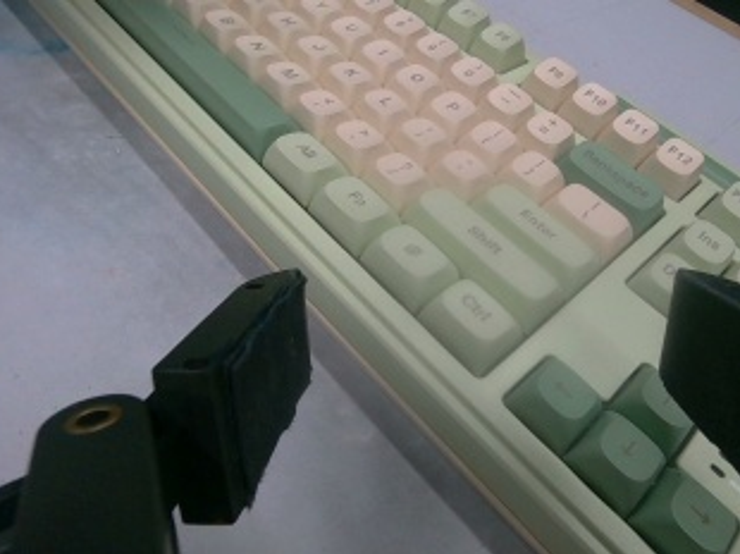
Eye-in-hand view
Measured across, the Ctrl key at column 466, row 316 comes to 2.2 cm.
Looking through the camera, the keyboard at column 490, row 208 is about 15.5 cm away.
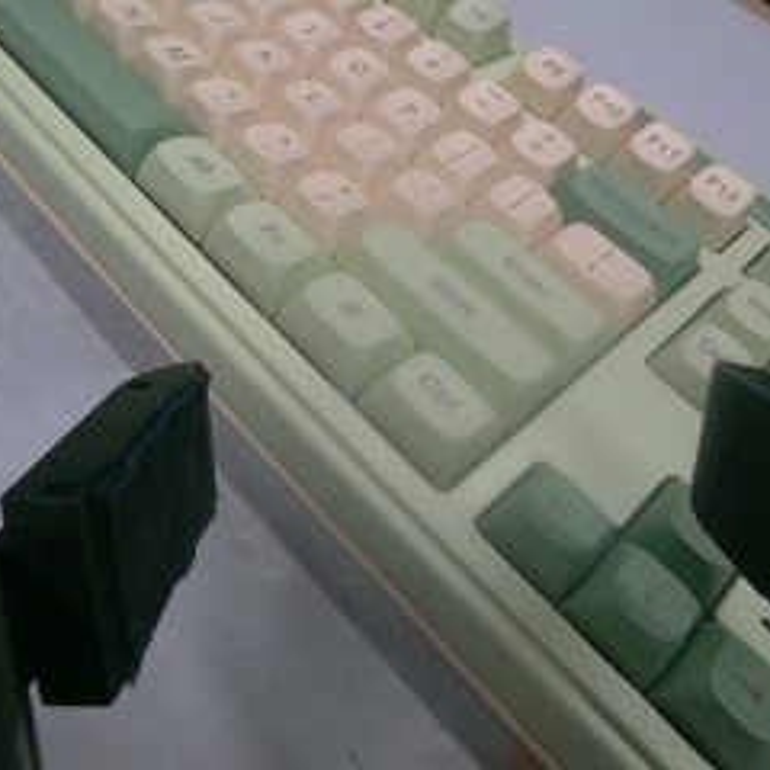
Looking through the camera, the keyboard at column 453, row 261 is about 14.8 cm away.
